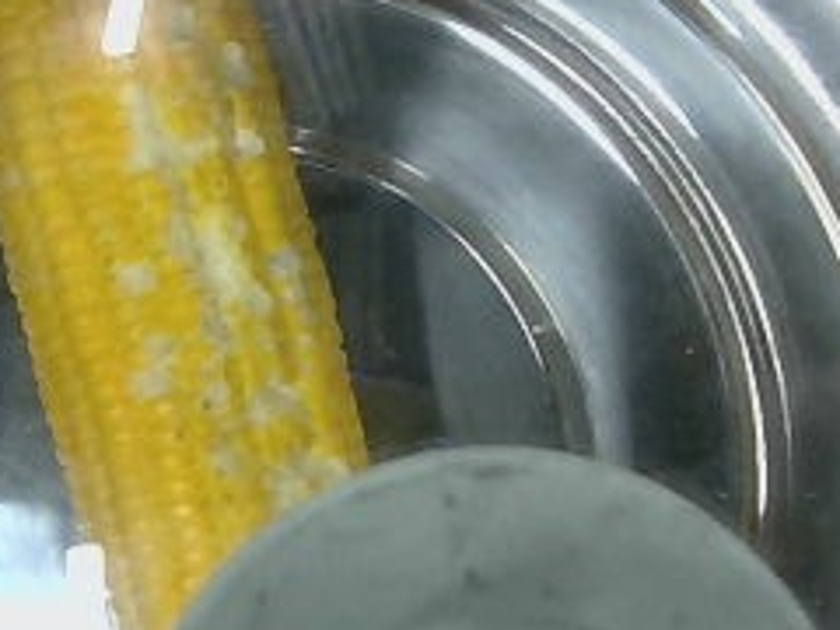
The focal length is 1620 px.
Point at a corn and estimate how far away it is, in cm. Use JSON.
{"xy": [131, 138], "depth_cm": 24.4}
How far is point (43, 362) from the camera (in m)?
0.246
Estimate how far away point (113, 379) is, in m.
0.249
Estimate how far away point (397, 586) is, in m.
0.156
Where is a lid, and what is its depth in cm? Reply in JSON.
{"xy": [782, 113], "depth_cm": 23.1}
